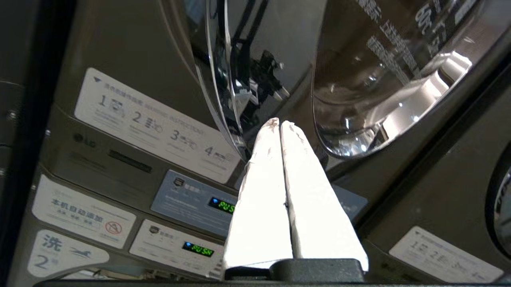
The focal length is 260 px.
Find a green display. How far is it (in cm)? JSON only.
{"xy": [192, 247], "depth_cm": 57.1}
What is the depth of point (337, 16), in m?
0.39
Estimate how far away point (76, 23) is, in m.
0.39
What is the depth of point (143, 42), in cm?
39.3
